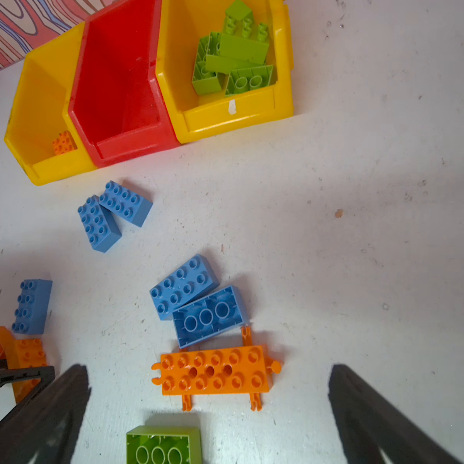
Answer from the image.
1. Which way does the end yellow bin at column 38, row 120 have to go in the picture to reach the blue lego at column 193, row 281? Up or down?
Down
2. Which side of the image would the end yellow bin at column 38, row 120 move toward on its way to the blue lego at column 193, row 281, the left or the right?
Right
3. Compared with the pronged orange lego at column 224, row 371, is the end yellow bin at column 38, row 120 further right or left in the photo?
Left
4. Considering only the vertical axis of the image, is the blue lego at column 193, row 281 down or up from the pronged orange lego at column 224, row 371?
Up
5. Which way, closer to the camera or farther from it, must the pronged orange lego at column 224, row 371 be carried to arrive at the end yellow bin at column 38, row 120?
Farther
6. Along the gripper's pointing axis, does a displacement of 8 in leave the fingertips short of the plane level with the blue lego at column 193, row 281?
Nope
